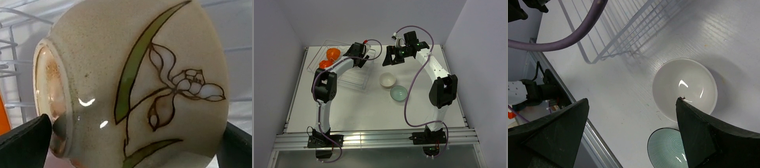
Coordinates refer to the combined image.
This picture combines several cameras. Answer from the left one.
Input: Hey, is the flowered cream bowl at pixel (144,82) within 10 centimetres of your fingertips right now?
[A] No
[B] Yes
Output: [B] Yes
